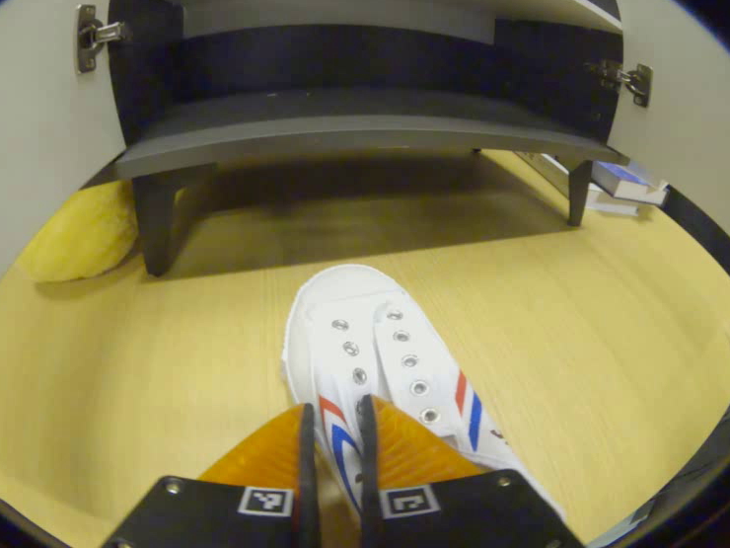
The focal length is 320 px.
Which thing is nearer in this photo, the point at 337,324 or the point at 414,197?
the point at 337,324

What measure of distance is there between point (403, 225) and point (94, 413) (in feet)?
0.968

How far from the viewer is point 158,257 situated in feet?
0.687

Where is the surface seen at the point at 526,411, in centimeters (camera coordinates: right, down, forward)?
(9.3, 8.8, 14.7)

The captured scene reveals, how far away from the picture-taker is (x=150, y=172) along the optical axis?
0.460 ft

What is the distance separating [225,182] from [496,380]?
1.161 feet

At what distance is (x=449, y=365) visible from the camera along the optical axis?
0.151 metres

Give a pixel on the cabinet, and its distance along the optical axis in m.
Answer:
[338,127], 0.162 m

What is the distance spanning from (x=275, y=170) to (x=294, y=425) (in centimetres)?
33.7

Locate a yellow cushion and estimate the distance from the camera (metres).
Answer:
[82,231], 0.168 metres

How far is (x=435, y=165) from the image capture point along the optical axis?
0.395 meters

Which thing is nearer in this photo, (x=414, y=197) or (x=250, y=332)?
(x=250, y=332)

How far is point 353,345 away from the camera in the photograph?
16.2 cm

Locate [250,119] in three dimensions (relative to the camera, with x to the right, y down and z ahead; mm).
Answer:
(-76, -118, 179)

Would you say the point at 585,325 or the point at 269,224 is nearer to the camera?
the point at 585,325

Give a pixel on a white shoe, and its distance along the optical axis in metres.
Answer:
(363, 350), 0.160 metres

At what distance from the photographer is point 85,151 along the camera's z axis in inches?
3.90

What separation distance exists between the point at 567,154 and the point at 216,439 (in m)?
0.327

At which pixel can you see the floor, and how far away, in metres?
(121,374), 0.147 metres

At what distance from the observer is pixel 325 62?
0.324 metres

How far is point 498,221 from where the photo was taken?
0.965 ft
